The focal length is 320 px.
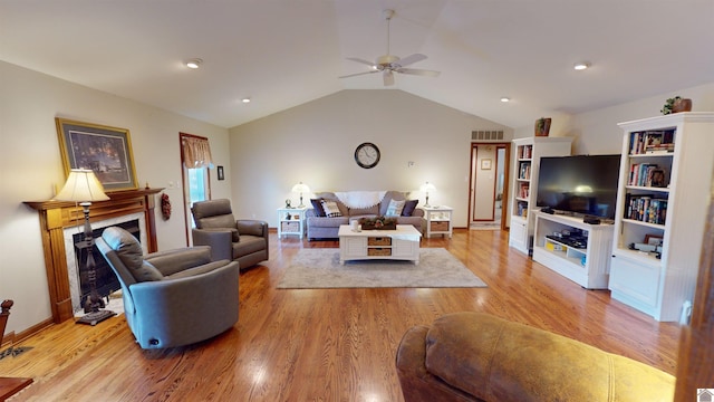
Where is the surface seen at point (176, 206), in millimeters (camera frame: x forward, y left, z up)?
(4867, 2767, -77)

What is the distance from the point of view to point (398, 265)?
4.52 meters

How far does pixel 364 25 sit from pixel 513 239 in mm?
4229

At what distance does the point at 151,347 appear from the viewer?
2.43 meters

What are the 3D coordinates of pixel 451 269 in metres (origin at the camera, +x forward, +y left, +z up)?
(4.34, -1.29, -0.94)

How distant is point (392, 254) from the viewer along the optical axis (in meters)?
4.50

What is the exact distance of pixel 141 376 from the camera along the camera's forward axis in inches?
86.6

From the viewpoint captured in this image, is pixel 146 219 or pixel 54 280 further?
pixel 146 219

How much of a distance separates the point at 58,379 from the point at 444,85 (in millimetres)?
5792

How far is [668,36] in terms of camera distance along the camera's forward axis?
2.61 m

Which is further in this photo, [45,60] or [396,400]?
[45,60]

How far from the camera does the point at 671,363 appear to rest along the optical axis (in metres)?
2.32

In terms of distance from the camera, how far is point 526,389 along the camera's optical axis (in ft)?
2.69

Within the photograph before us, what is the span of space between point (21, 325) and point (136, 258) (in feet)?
4.09

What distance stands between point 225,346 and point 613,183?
441cm

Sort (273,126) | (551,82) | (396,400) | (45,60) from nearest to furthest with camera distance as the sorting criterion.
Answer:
(396,400)
(45,60)
(551,82)
(273,126)

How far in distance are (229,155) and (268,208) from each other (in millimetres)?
1388

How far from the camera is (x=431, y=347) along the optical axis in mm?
1022

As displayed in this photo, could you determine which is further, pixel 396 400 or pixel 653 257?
pixel 653 257

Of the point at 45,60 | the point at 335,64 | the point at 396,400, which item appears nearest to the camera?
the point at 396,400

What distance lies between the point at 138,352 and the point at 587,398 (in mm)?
2923

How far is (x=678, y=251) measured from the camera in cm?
288

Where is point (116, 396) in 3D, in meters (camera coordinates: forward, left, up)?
(2.02, 1.53, -1.25)
